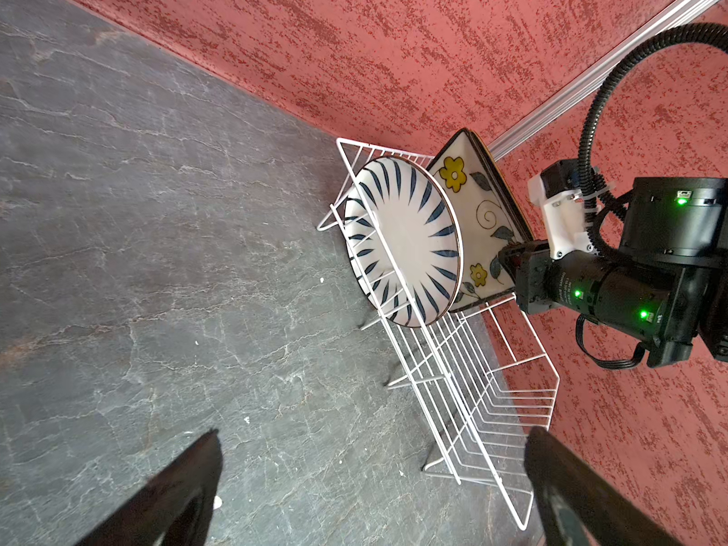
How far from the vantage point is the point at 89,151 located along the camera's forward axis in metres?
0.288

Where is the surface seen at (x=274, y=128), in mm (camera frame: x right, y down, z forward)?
(-136, -207, 474)

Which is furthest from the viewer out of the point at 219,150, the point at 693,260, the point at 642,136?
the point at 642,136

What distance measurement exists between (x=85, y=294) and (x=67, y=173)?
0.344 ft

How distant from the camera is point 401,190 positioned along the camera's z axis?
36.1 cm

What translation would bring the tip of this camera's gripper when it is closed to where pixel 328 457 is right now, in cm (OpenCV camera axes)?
(-3.9, 13.1, 23.0)

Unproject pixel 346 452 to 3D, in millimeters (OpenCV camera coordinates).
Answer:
(-19, 185, 341)

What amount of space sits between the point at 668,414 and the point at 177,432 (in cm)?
75.6

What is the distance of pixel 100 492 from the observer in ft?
0.688

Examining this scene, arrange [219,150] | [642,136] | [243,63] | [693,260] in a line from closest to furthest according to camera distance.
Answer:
[693,260] → [219,150] → [243,63] → [642,136]

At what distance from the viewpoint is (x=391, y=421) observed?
402 millimetres

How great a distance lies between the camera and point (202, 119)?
0.389 m

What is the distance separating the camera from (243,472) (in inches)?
10.58

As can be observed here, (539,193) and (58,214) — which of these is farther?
(539,193)

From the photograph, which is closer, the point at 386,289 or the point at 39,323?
the point at 39,323

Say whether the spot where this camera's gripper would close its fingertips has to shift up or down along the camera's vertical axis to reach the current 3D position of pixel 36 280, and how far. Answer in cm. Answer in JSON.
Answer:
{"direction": "up", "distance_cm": 4.6}

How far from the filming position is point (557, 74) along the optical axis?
24.39 inches

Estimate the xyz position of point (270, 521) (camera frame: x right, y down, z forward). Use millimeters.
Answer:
(-80, 200, 268)

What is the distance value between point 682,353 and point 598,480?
254 mm

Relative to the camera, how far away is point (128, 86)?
34.0cm

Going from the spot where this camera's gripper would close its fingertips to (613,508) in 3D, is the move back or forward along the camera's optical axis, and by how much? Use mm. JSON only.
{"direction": "back", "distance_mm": 32}

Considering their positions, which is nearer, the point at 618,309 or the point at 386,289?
the point at 618,309

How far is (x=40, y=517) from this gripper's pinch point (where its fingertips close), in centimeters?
23.4

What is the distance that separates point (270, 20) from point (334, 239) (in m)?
0.283

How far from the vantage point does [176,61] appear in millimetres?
398

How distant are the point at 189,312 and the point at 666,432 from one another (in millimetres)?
777

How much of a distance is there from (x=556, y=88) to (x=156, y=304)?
32.28 inches
